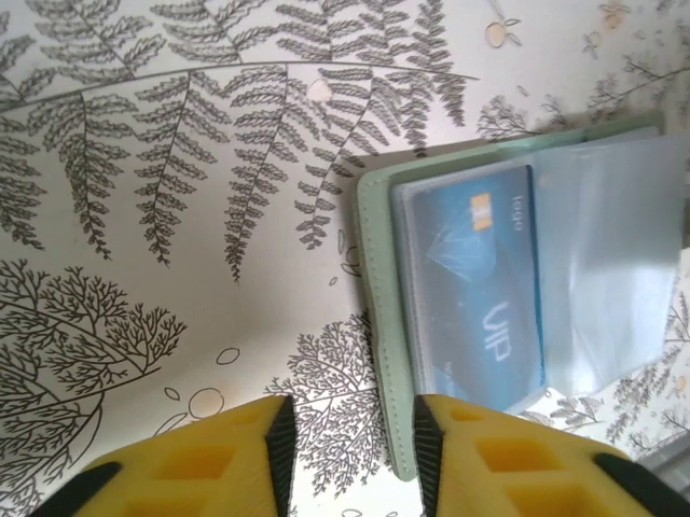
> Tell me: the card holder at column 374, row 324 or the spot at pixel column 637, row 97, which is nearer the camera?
The card holder at column 374, row 324 is nearer.
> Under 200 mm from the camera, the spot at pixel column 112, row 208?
yes
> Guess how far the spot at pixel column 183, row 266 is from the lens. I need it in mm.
It's 104 mm away.
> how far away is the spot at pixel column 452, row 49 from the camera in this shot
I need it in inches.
That's 5.1 in.
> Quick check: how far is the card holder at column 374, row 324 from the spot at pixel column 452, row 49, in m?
It's about 0.089 m.
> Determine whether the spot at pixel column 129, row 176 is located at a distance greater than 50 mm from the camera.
yes
